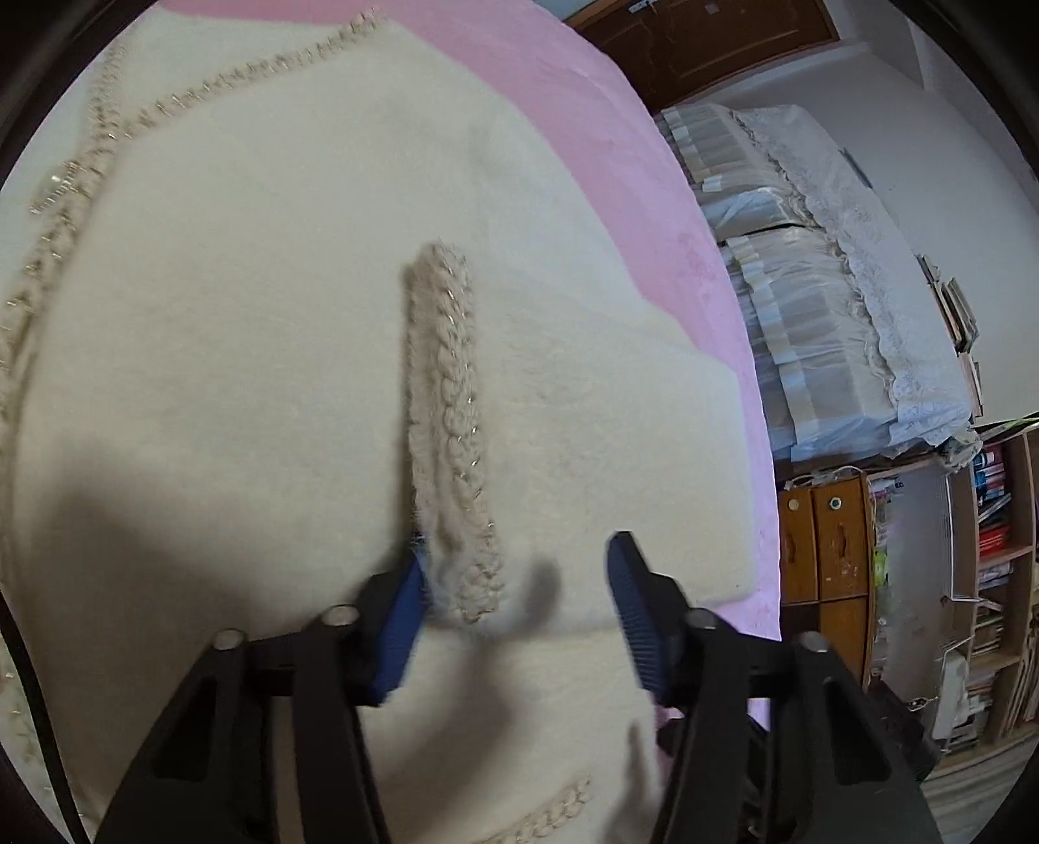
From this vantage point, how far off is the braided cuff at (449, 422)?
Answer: 12.4 cm
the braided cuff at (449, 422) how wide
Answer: 2.4 cm
